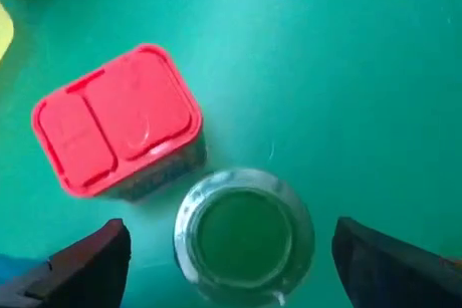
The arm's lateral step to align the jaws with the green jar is 0.3cm right.
